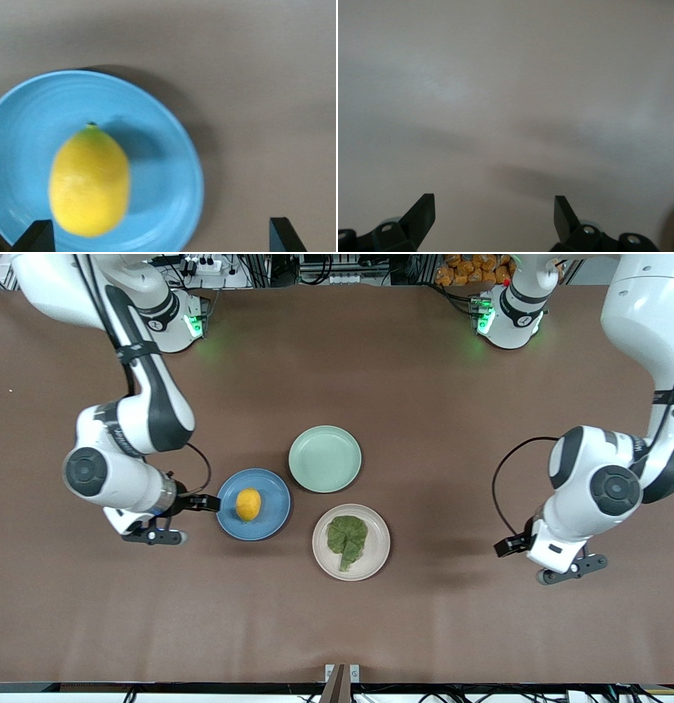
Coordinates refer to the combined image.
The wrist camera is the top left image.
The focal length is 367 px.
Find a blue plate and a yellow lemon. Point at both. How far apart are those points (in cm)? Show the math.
Blue plate: at (167, 192), depth ≈ 32.2 cm
Yellow lemon: at (90, 180), depth ≈ 26.9 cm
Gap in the image plane ≈ 5.9 cm
Depth gap = 32.2 - 26.9 = 5.3 cm
Total distance = √(gap in the image plane² + depth gap²) = √(5.9² + 5.3²) = 7.9 cm
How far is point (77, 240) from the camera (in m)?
0.343
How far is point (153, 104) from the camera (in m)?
0.291
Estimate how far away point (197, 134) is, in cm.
31.7
